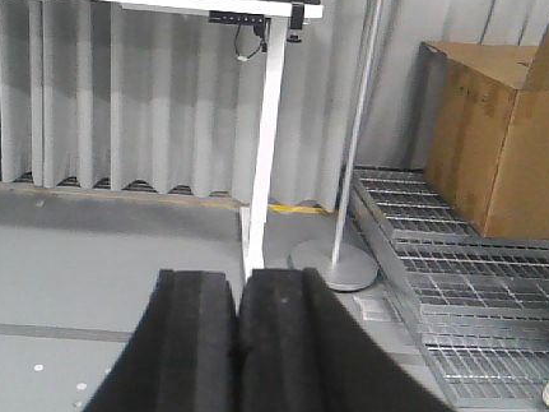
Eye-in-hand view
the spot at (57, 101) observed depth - 86 inches
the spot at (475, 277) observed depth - 72 inches
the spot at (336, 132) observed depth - 90 inches
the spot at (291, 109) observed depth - 89 inches
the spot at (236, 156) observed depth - 90 inches
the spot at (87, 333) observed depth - 64 inches
